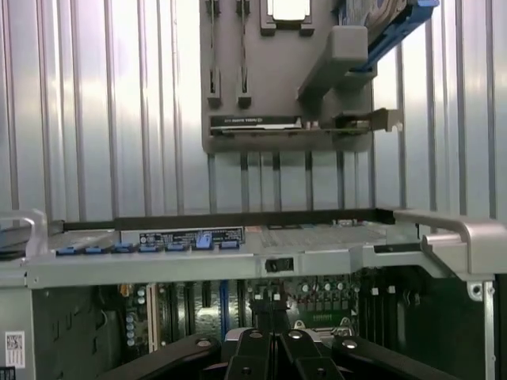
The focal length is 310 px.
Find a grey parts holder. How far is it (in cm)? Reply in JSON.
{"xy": [293, 73], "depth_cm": 37.8}
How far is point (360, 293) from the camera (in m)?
0.373
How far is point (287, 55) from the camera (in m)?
0.378
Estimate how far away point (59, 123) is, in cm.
37.6
